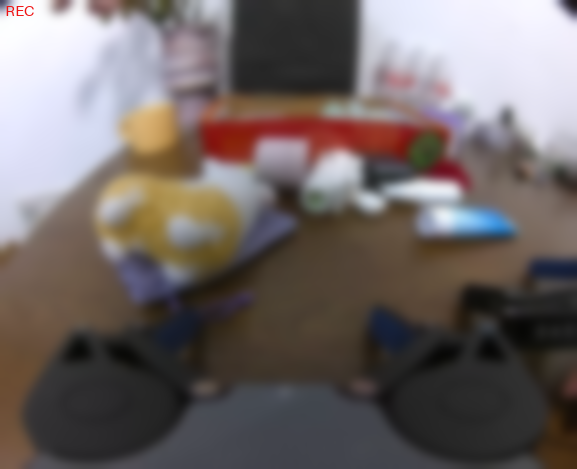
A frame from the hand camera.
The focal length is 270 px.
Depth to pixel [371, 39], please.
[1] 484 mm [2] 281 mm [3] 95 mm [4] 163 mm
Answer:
[1] 484 mm
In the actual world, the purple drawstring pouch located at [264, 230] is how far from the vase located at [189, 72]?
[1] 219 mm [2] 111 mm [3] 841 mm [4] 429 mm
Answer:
[4] 429 mm
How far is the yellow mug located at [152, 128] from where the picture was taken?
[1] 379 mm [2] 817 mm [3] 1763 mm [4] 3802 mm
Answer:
[1] 379 mm
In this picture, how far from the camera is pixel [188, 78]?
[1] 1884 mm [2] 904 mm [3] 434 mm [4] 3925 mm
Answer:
[3] 434 mm
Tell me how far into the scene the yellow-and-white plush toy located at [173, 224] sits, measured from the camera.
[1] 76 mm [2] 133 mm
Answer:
[2] 133 mm
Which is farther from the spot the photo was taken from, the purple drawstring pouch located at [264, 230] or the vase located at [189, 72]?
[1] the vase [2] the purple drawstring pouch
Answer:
[1] the vase
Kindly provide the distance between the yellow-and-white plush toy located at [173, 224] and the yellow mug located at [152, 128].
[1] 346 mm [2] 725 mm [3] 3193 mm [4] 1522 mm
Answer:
[1] 346 mm
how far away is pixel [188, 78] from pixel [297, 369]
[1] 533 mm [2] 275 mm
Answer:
[1] 533 mm
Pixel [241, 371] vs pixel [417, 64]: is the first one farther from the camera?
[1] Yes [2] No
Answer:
[2] No
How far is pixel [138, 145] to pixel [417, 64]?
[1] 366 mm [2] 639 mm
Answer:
[2] 639 mm
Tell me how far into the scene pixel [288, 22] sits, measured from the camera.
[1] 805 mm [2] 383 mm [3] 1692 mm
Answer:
[2] 383 mm
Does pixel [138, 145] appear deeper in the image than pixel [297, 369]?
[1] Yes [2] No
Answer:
[1] Yes
